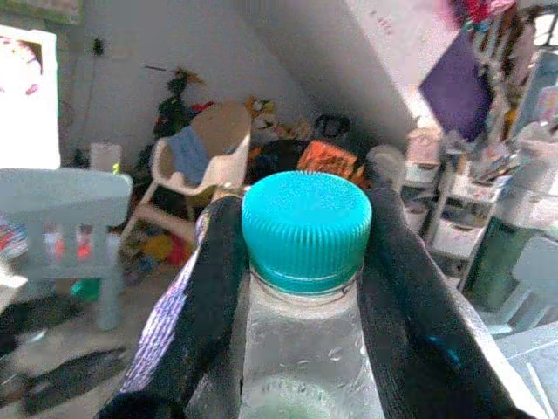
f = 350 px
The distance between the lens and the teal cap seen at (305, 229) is 7.2 cm.
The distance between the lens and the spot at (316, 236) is 7.2 cm.
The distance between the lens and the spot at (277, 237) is 7.3 cm.
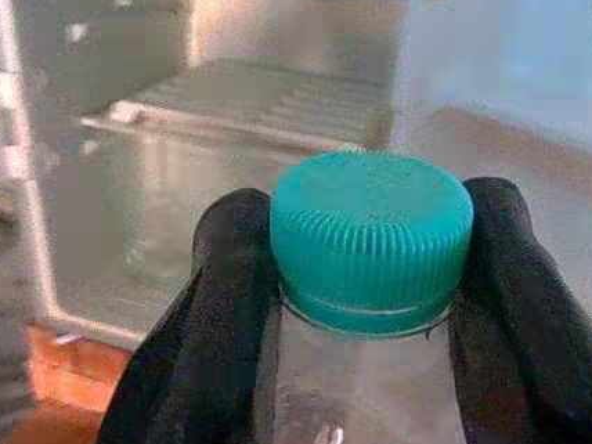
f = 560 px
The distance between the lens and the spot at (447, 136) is 29.4 cm.
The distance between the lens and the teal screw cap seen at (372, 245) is 7.0 cm.
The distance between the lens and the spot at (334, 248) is 7.2 cm.
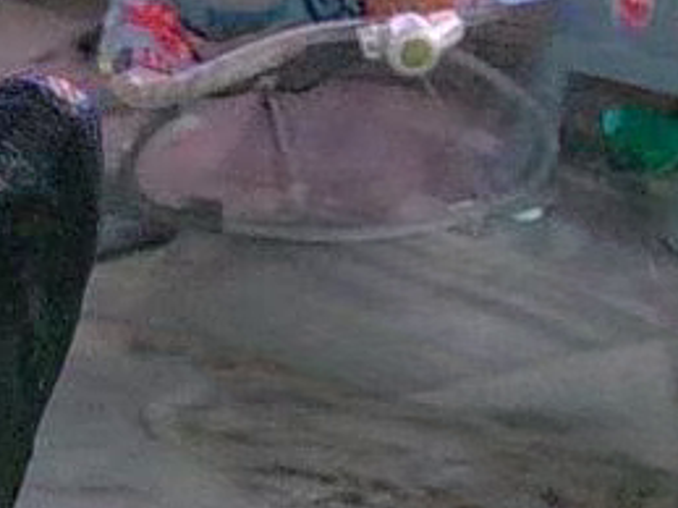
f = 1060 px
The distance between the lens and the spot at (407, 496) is 107.3 cm.
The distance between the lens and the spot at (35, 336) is 8.3 cm.
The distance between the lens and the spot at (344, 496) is 106.5 cm.
